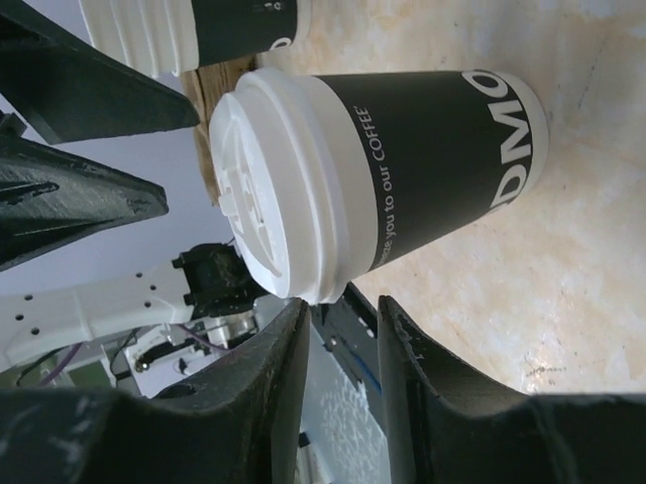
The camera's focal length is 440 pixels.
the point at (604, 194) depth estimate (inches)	6.4
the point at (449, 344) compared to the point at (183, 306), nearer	point at (449, 344)
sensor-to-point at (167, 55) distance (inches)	12.6
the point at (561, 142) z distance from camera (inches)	6.9
